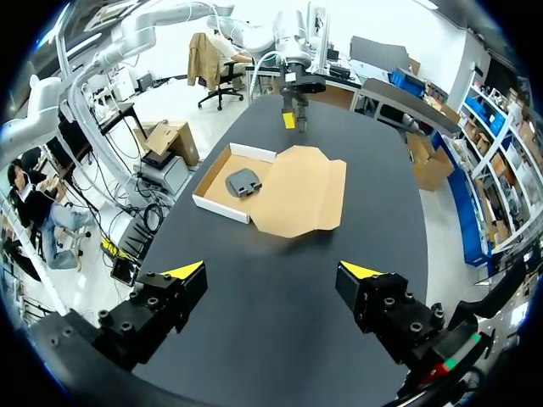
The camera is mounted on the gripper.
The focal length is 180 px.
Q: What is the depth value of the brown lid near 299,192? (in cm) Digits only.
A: 37.9
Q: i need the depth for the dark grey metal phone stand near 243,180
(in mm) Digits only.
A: 434
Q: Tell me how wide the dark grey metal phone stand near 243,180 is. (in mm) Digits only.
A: 82
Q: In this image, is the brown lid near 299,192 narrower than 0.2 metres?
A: yes
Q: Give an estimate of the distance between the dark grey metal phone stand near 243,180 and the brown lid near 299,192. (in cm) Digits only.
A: 14.3
